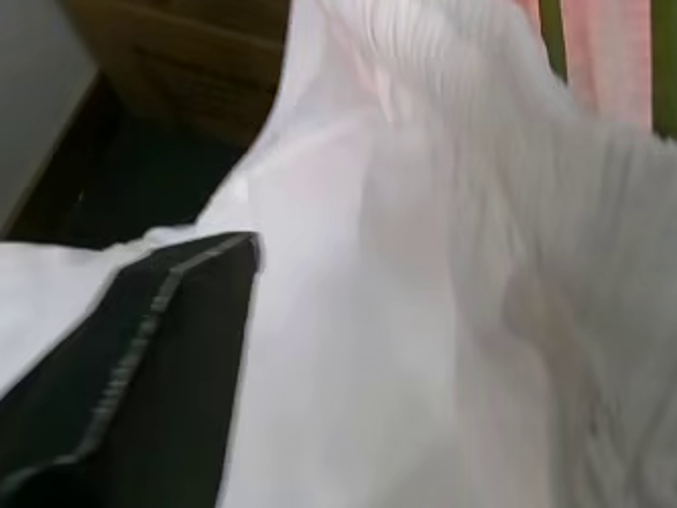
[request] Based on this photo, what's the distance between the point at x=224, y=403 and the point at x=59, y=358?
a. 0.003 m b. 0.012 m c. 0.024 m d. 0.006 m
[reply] c
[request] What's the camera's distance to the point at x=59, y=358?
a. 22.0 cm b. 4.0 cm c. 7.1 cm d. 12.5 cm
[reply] c
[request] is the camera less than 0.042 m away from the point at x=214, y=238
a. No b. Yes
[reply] a
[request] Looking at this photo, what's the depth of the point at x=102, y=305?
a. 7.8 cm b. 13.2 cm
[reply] a
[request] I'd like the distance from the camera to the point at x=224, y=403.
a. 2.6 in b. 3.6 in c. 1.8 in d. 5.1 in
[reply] b
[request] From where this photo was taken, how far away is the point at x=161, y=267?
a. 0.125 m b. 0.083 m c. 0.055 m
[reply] b
